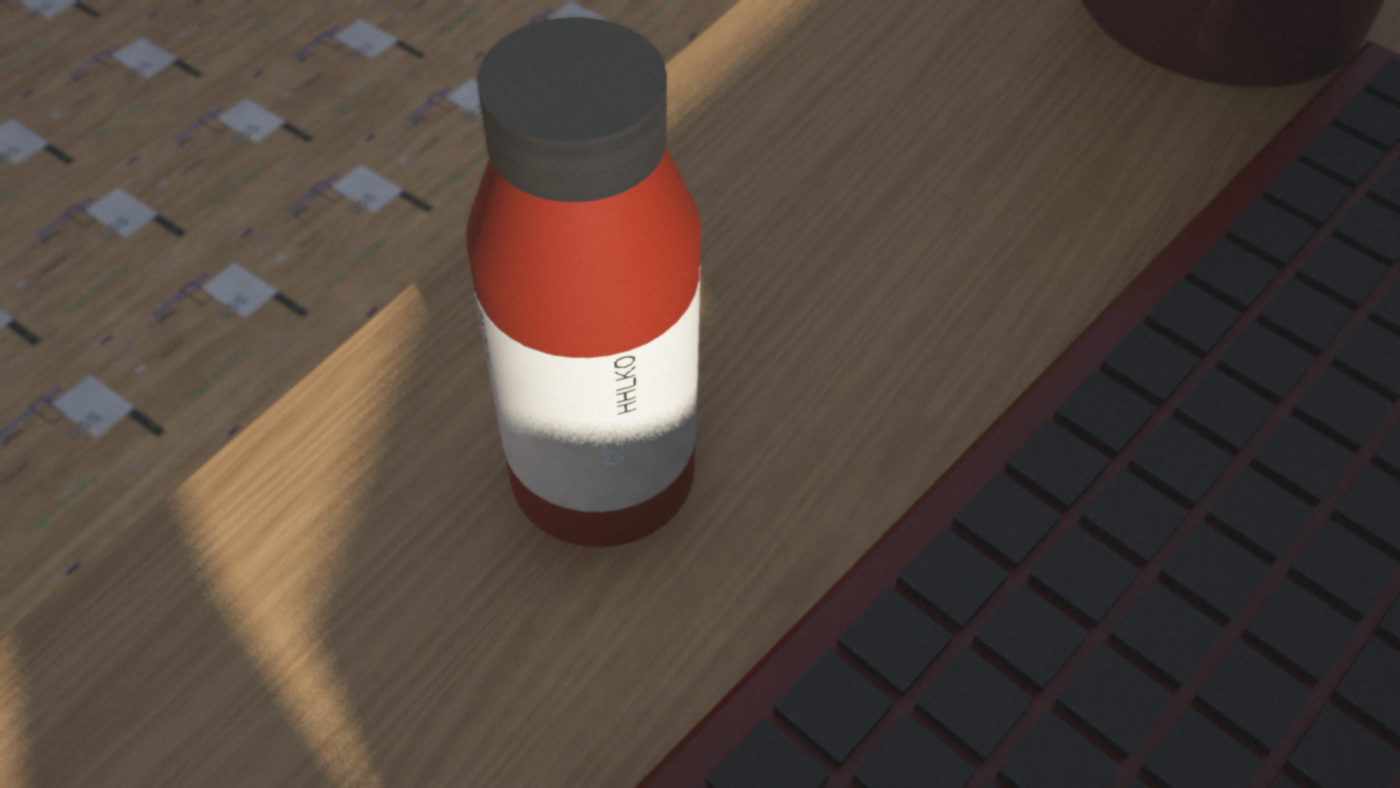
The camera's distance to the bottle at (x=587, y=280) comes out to 21.6 cm.
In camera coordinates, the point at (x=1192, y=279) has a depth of 31.2 cm.
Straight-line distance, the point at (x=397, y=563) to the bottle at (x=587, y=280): 9.6 cm.
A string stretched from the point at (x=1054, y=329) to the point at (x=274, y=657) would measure 19.7 cm.
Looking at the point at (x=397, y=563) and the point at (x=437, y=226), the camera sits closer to the point at (x=397, y=563).
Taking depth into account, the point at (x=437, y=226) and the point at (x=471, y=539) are 116.8 cm apart.
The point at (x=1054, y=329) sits 32.1 cm from the camera.
